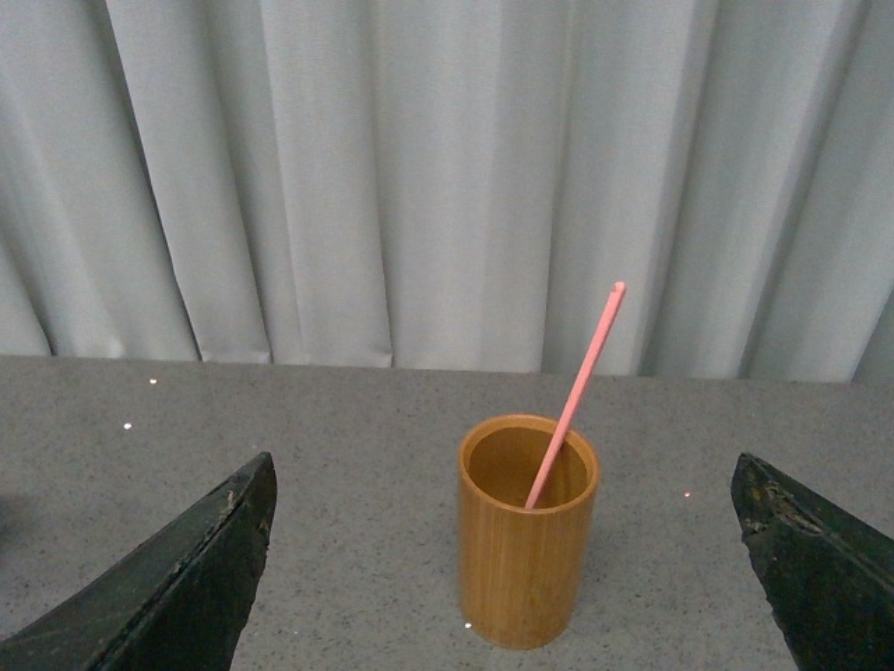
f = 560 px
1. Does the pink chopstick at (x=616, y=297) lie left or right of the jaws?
I'm going with right.
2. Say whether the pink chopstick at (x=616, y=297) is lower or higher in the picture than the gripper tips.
In the picture, the pink chopstick at (x=616, y=297) appears higher than the gripper tips.
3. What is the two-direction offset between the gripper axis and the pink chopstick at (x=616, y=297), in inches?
Move 3.5 inches right and 2.7 inches down.
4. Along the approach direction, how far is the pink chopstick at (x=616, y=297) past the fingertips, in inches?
8.6 inches along the approach axis.
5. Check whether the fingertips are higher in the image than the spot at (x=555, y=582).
Yes.
